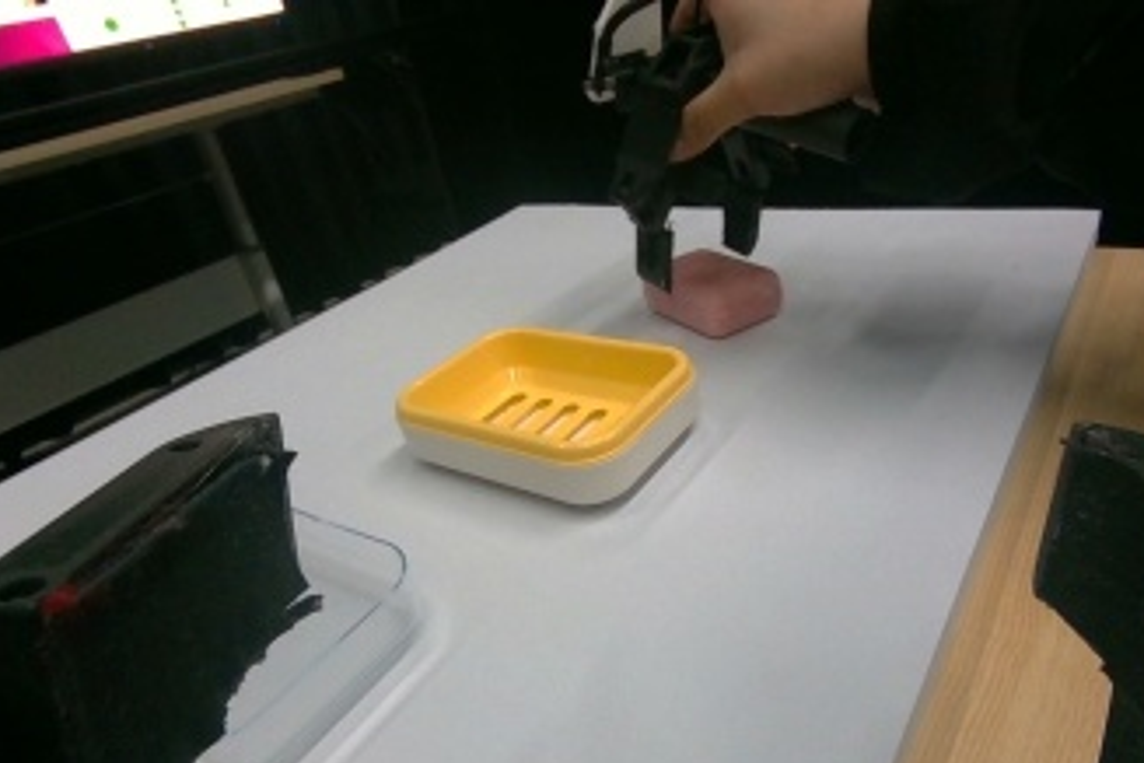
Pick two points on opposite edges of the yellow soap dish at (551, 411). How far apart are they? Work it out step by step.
Actual size ≈ 13.7 cm
Edge pixels: (402, 393), (679, 433)
Size in pixels = √((679 − 402)² + (433 − 393)²) = 280 px
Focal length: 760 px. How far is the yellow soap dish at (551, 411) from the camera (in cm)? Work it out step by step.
Distance = focal length × actual size / size in pixels = 760 × 13.7 / 280 = 37.2 cm
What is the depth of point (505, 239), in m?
0.697
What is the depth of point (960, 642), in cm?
24.3
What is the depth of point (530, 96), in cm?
159.8
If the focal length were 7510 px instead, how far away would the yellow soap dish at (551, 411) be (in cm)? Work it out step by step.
Distance = focal length × actual size / size in pixels = 7510 × 13.7 / 280 = 367.5 cm
